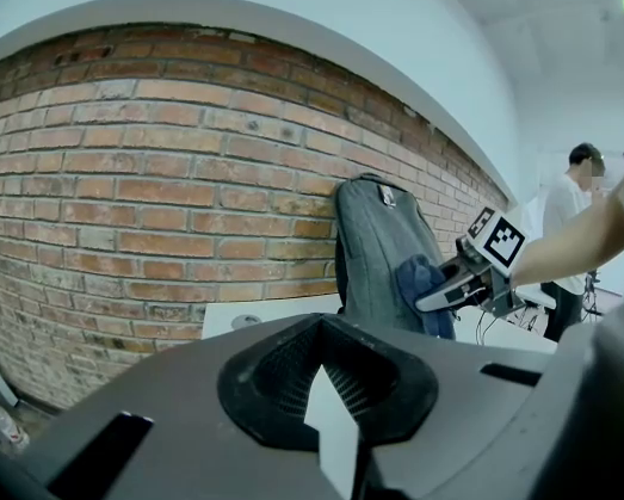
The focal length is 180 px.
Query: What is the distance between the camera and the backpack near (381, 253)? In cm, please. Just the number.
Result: 32
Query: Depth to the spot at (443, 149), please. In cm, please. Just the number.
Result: 63
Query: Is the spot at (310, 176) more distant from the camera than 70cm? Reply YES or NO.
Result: NO
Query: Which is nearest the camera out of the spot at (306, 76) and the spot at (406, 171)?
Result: spot at (306, 76)
